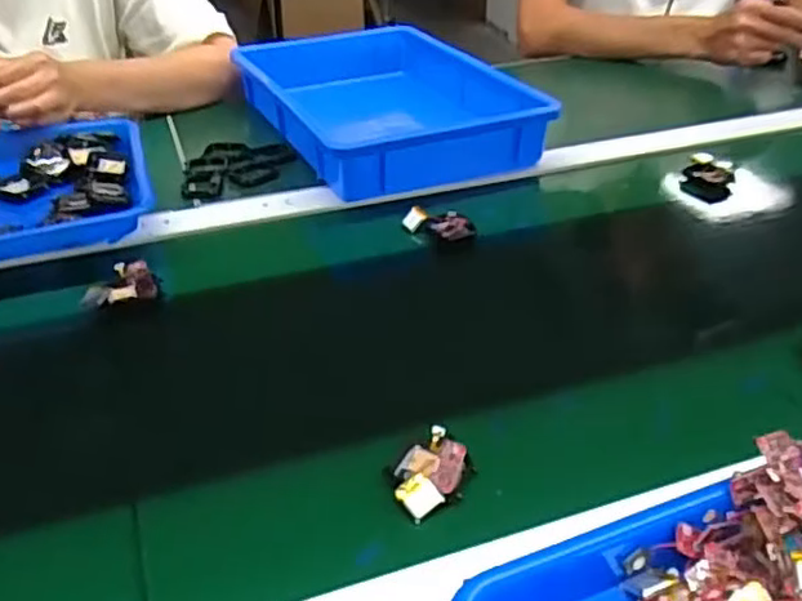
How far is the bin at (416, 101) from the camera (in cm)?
86.1
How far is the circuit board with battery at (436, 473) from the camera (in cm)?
44.2
